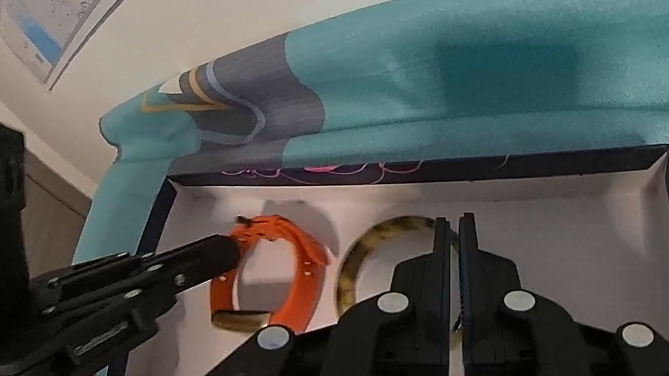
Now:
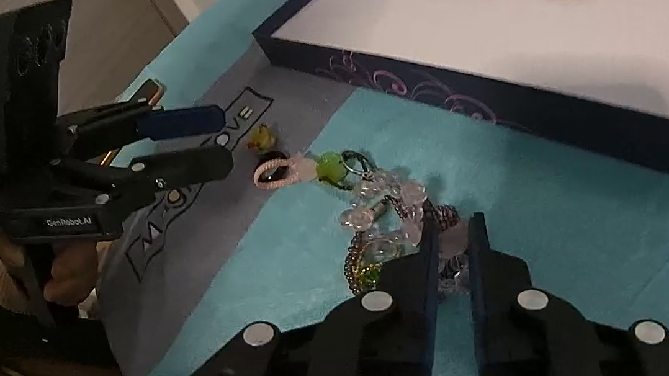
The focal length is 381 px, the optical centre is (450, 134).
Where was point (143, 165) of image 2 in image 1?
moved
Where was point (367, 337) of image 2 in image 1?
on the gripper
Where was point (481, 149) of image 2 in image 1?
out of view
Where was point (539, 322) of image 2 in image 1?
on the gripper
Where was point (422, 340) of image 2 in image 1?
on the gripper
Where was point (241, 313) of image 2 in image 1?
out of view
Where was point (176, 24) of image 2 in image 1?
[76, 203]
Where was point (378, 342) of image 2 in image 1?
on the gripper
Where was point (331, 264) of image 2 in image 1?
out of view
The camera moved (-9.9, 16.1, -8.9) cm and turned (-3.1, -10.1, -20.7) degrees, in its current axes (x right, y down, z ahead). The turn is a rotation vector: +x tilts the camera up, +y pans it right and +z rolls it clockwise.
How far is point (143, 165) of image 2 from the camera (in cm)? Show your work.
Same point in image 1: it moved, so can't triangulate
Depth by eye ~ 13.1 cm
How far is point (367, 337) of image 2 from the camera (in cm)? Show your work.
Same point in image 1: it moves with the camera, so can't triangulate
Depth by eye ~ 6.8 cm
